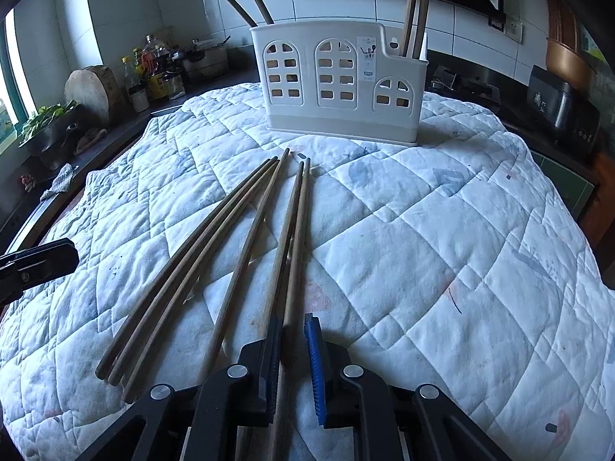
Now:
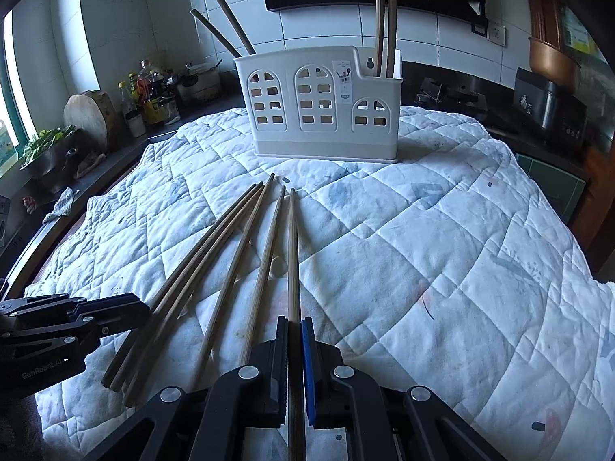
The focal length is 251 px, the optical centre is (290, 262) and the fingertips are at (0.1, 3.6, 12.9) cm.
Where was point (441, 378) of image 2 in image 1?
[467, 375]
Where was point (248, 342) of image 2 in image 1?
[263, 333]
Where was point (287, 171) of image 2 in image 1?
[302, 147]
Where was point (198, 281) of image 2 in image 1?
[206, 262]
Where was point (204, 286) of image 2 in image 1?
[214, 267]
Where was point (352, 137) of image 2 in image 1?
[372, 116]
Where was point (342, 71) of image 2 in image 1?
[367, 47]
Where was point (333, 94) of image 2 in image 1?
[356, 70]
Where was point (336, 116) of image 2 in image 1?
[357, 93]
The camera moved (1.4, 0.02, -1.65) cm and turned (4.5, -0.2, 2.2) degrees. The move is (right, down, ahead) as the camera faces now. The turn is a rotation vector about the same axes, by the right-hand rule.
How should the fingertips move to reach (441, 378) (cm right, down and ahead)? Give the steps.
Same point in image 1: (467, 375)
Lens distortion: too large to triangulate
Estimated depth ≈ 11.3 cm
Right of the camera ≈ 8.6 cm
Down from the camera ≈ 6.6 cm
From the fingertips = (right, down, depth) - fingertips = (8.6, 6.6, 11.3) - (0.1, 3.6, 12.9) = (8.5, 3.0, -1.6) cm
Would the fingertips close on that exact spot? no
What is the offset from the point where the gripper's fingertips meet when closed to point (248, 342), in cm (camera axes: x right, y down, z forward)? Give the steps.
Same point in image 1: (263, 333)
Lens distortion: too large to triangulate
Estimated depth ≈ 14.2 cm
Right of the camera ≈ -2.5 cm
Down from the camera ≈ 4.8 cm
From the fingertips = (right, down, depth) - fingertips = (-2.5, 4.8, 14.2) - (0.1, 3.6, 12.9) = (-2.6, 1.2, 1.3) cm
Would the fingertips close on that exact spot? maybe
